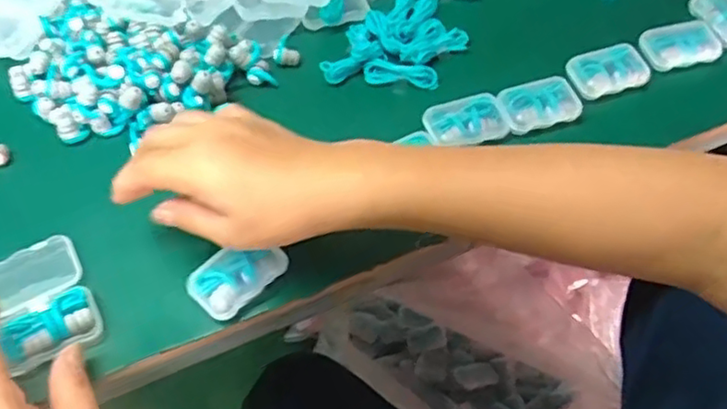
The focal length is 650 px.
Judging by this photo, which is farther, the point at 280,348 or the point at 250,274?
the point at 280,348

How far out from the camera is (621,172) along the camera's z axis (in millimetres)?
317

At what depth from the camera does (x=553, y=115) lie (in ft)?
1.514

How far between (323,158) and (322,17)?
0.224m

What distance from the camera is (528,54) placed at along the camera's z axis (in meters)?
0.608

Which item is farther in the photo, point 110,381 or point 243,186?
point 110,381

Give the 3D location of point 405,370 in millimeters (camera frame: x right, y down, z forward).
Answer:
(57, 225, 874)

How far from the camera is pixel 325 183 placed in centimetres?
33.0

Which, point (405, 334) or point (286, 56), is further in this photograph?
point (405, 334)

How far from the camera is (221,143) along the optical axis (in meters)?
0.334

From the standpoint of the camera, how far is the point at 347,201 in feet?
1.092

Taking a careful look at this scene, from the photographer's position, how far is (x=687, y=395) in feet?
1.829

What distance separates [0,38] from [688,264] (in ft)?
1.608

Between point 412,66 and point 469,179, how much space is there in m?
0.191

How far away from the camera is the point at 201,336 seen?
1.262 feet

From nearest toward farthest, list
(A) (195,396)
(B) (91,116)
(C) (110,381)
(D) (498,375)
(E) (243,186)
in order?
(E) (243,186), (C) (110,381), (B) (91,116), (D) (498,375), (A) (195,396)

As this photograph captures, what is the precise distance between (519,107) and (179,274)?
10.30 inches

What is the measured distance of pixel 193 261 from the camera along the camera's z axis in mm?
409

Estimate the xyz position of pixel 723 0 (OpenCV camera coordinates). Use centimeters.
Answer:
(30.1, -17.1, 53.5)

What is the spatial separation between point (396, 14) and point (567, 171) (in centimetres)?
25.6

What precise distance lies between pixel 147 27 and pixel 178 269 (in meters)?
0.195

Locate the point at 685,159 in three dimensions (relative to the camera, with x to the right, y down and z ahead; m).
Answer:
(0.156, -0.022, 0.312)

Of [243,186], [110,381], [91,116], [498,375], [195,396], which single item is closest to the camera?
[243,186]
